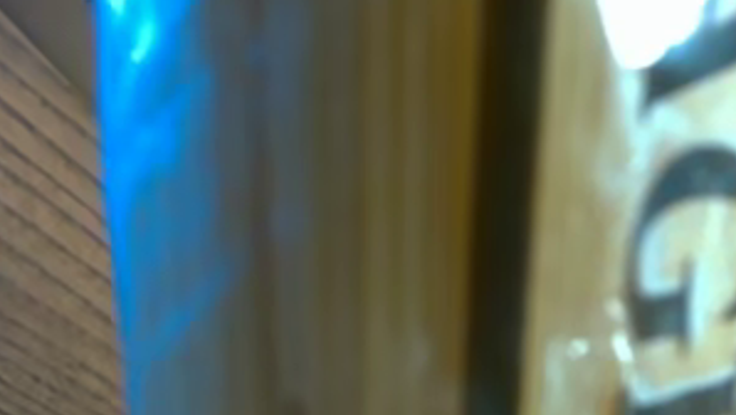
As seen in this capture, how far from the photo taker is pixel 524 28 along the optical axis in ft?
0.17

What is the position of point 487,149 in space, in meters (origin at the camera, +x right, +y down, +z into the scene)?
(0.008, -0.004, 0.054)

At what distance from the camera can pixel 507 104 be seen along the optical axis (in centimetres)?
5.4

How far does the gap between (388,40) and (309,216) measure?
13 mm

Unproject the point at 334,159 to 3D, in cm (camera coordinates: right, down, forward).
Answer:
(-0.2, -0.3, 5.5)

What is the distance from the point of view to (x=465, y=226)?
0.05 meters

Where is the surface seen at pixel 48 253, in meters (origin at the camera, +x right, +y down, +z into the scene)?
(-0.079, 0.012, 0.205)

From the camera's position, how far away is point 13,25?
0.702 feet

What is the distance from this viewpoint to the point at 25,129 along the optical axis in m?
0.21

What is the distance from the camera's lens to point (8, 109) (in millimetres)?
205

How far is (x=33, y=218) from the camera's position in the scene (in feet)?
0.67

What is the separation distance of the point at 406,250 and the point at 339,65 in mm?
13

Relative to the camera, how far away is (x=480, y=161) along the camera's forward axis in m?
0.05

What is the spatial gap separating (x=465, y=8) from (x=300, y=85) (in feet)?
0.04

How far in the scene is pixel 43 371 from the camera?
7.67 inches
